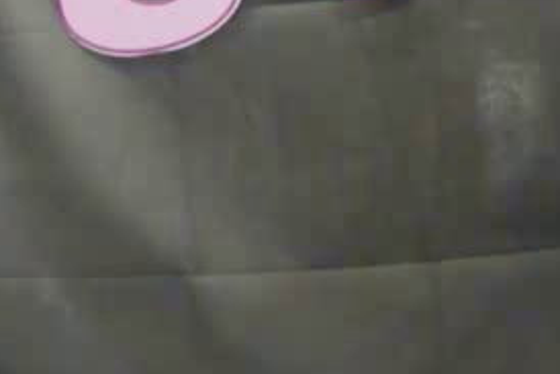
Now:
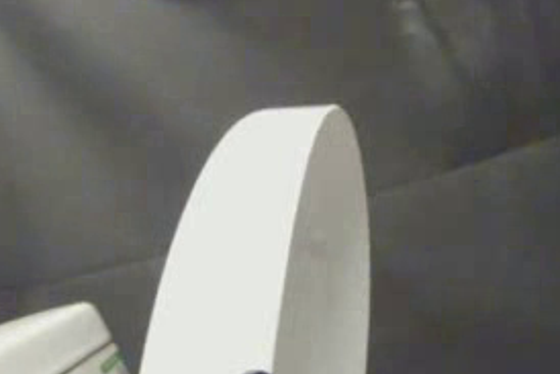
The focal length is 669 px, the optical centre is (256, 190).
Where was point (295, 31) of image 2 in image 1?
[207, 115]
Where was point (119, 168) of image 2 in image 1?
[35, 203]
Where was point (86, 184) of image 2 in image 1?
[7, 210]
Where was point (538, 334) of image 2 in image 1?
out of view
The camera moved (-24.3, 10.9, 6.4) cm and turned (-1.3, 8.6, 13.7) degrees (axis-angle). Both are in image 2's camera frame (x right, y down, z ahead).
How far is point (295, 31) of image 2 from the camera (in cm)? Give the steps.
Same point in image 1: (207, 115)
Lens distortion: too large to triangulate
Depth ~ 70.3 cm
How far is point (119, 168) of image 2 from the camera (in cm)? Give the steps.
Same point in image 1: (35, 203)
Lens distortion: too large to triangulate
Depth ~ 70.8 cm
